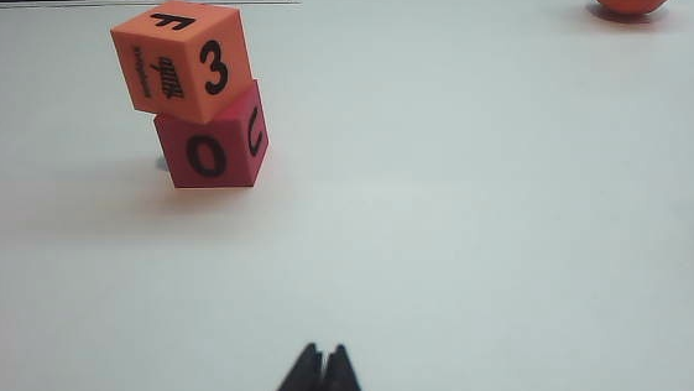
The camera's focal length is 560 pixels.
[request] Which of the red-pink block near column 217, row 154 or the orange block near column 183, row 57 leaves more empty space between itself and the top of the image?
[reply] the red-pink block
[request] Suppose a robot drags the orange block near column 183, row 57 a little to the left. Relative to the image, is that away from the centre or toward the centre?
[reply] away from the centre
